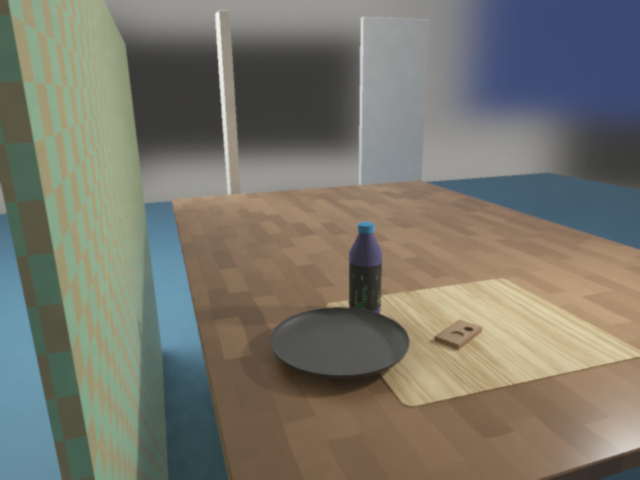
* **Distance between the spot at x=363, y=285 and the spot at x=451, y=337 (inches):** 6.8
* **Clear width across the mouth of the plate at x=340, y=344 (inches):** 8.5
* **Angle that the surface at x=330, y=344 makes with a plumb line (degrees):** 90
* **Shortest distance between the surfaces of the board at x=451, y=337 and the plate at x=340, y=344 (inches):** 2.0
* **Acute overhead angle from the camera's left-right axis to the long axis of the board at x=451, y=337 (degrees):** 47
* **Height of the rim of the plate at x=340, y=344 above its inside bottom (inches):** 0.8
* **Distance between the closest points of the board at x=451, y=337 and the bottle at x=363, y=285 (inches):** 4.8
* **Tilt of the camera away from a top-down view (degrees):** 73
